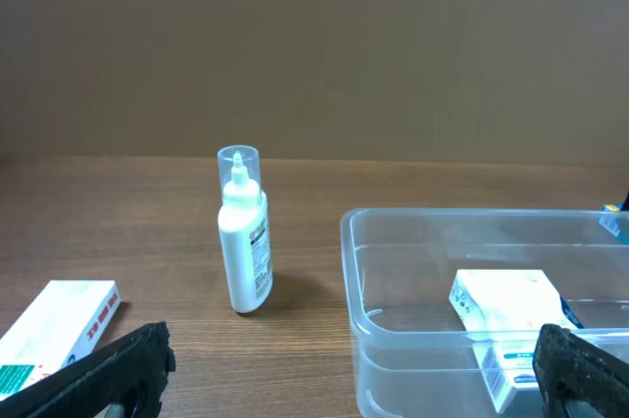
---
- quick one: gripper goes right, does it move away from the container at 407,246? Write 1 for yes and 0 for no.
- 0
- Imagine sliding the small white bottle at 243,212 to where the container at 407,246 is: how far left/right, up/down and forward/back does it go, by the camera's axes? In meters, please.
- right by 0.127 meters, then down by 0.028 meters, then forward by 0.029 meters
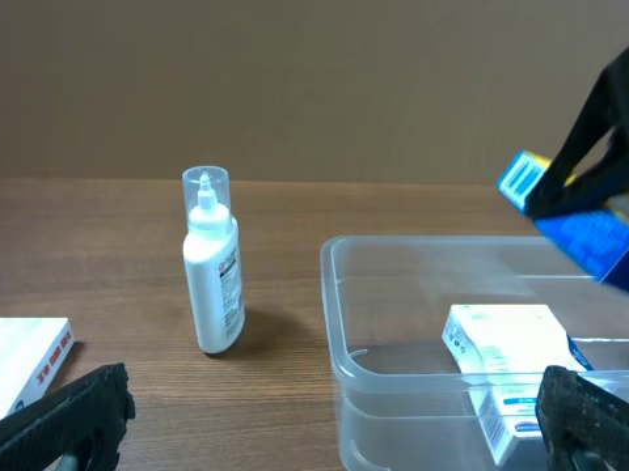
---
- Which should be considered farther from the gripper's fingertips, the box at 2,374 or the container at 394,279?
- the box
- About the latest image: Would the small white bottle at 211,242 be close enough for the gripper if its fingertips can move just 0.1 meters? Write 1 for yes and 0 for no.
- 0
